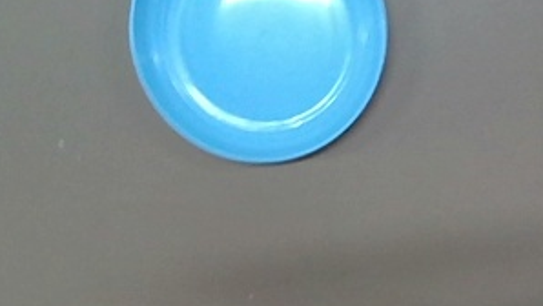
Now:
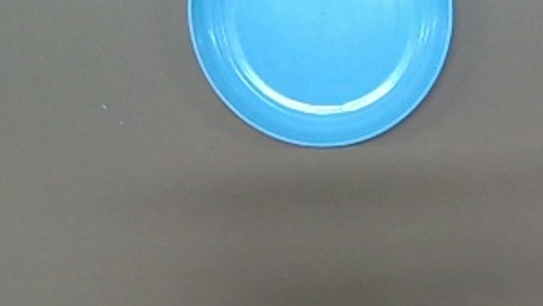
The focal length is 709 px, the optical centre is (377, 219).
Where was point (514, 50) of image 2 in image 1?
[453, 51]
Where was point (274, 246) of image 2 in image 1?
[237, 267]
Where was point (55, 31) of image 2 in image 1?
[8, 74]
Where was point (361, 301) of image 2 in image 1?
out of view
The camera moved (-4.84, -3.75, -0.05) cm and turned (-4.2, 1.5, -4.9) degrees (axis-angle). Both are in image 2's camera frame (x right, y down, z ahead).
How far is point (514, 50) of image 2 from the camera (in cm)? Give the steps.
Match in image 1: (453, 51)
Lens distortion: small
With the camera's turn undone = (453, 51) rotated by (4.2, -1.5, 4.9) degrees = (452, 2)
Parallax in x = 452 - 514 = -62 px
Pixels from centre = 452 - 377 = 75 px
Depth = (focal length · move right - pixels from centre · move ahead) / parallax = (709 · (-4.84) - 75 · (-0.05)) / (-62) = (-3431.56 - (-3.75)) / (-62) = -3427.81 / (-62) = 55.3 cm
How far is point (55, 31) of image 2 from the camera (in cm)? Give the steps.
Match in image 1: (8, 74)
Lens distortion: small
With the camera's turn undone = (8, 74) rotated by (4.2, -1.5, 4.9) degrees = (-7, -17)
Parallax in x = -7 - 55 = -62 px
Pixels from centre = -7 - 377 = -384 px
Depth = (focal length · move right - pixels from centre · move ahead) / parallax = (709 · (-4.84) - (-384) · (-0.05)) / (-62) = (-3431.56 - 19.2) / (-62) = -3450.76 / (-62) = 55.7 cm
